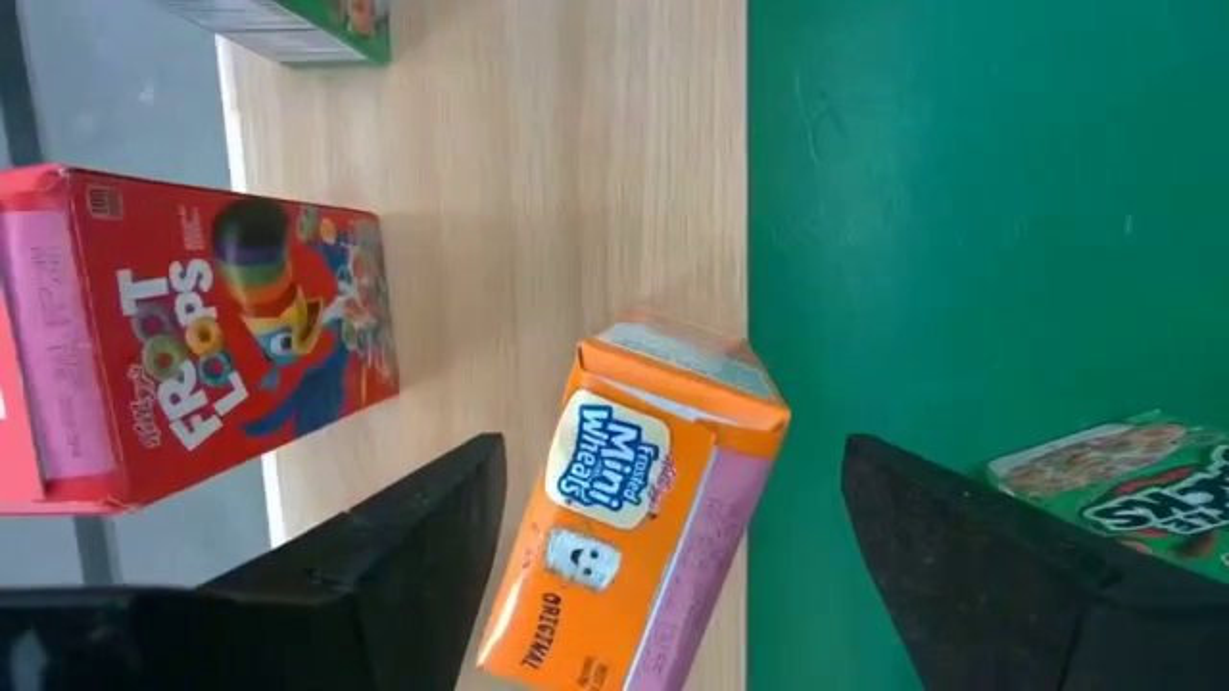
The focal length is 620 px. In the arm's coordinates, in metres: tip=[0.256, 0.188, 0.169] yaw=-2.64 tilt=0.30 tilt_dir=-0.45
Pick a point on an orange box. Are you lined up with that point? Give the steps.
Orange box: at (676, 413)
Where the gripper would land: (677, 458)
Offset right in the picture ~ 0.000 m
Offset up in the picture ~ 0.008 m
Picture right, in the arm's axes = (cos(yaw), sin(yaw)) = (cos(-2.64), sin(-2.64)) = (-0.877, -0.481)
Picture up, in the arm's axes = (-sin(yaw), cos(yaw)) = (0.481, -0.877)
Move = offset right * picture right + offset up * picture up = 0.000 * (-0.877, -0.481) + 0.008 * (0.481, -0.877) = (0.004, -0.007) m
New position = tip + move = (0.256, 0.188) + (0.004, -0.007) = (0.260, 0.181) m
Distance to move = sqrt(0.004**2 + (-0.007)**2) = 0.008 m
Lined up (within 0.02 m)? 0.008 < 0.02, so yes
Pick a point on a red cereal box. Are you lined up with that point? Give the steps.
Red cereal box: at (198, 329)
Where the gripper would land: (677, 458)
Offset right in the picture ~ -0.120 m
Offset up in the picture ~ 0.020 m
Picture right, in the arm's axes = (cos(yaw), sin(yaw)) = (cos(-2.64), sin(-2.64)) = (-0.877, -0.481)
Picture up, in the arm's axes = (-sin(yaw), cos(yaw)) = (0.481, -0.877)
Move = offset right * picture right + offset up * picture up = -0.120 * (-0.877, -0.481) + 0.020 * (0.481, -0.877) = (0.115, 0.040) m
New position = tip + move = (0.256, 0.188) + (0.115, 0.040) = (0.371, 0.228) m
Distance to move = sqrt(0.115**2 + 0.040**2) = 0.122 m
Lined up (within 0.02 m)? 0.122 >= 0.02, so no
